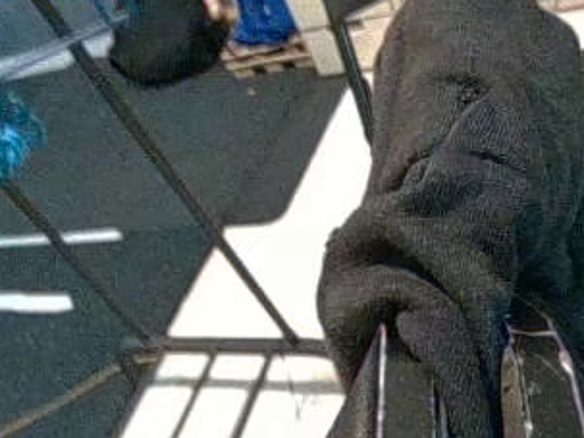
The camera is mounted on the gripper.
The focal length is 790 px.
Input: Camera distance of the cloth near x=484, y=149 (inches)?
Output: Around 4.1in.
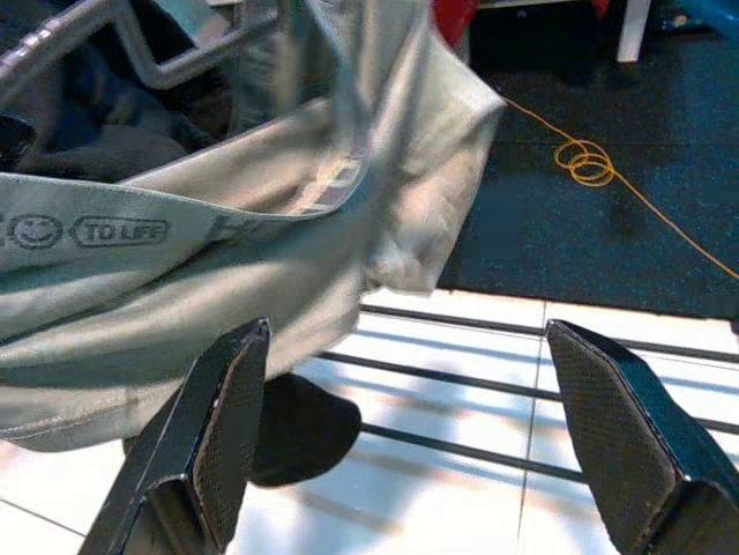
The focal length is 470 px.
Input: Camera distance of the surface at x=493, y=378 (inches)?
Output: Around 28.4in.
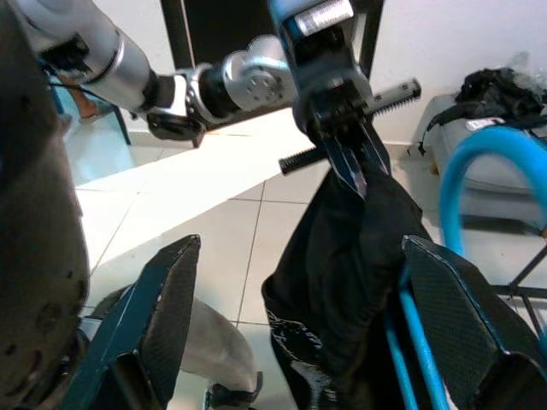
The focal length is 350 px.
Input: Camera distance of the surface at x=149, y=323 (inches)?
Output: Around 2.8in.
